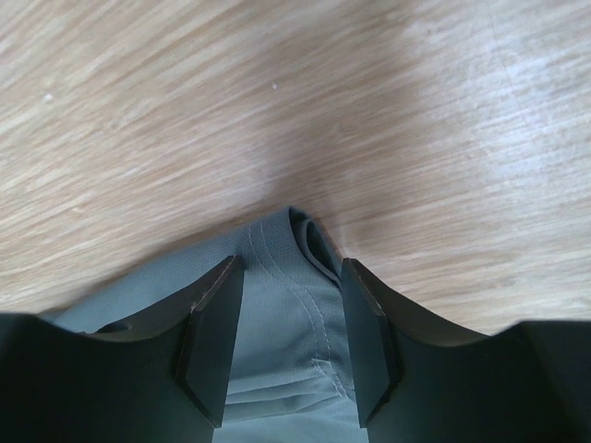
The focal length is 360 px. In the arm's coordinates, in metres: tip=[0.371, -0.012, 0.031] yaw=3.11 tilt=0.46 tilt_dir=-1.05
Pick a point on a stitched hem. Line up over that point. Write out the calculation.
Stitched hem: pixel (307, 305)
Where the gripper would land: (291, 260)
Error right in the image ≈ 0.006 m
Error up in the image ≈ -0.029 m
Image right, in the arm's axes = (cos(yaw), sin(yaw)) = (cos(3.11), sin(3.11)) = (-1.000, 0.032)
Image up, in the arm's axes = (-sin(yaw), cos(yaw)) = (-0.032, -1.000)
Move = error right × image right + error up × image up = 0.006 × (-1.000, 0.032) + (-0.029) × (-0.032, -1.000) = (-0.005, 0.029) m
New position = tip + move = (0.371, -0.012) + (-0.005, 0.029) = (0.366, 0.017) m
Distance to move = √((-0.005)² + 0.029²) = 0.029 m
Lined up before the move (within 0.02 m)? 0.029 ≥ 0.02, so no
